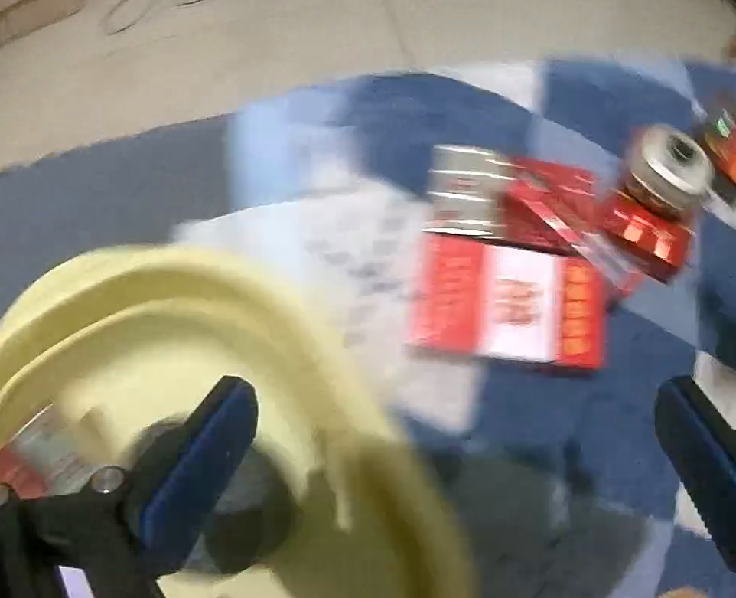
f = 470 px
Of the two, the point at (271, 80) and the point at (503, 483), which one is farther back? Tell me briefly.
The point at (271, 80).
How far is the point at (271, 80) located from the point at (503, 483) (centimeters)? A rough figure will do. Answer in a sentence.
They're about 105 cm apart.
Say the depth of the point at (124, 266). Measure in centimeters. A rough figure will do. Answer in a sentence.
I'd estimate 20 cm.
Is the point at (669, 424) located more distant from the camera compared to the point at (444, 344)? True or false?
false
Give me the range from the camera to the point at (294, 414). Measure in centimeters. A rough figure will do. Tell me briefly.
Approximately 21 cm.
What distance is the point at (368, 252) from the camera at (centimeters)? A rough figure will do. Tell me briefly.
Around 24 cm.
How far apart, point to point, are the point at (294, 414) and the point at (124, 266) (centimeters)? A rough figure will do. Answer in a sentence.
The distance is about 11 cm.
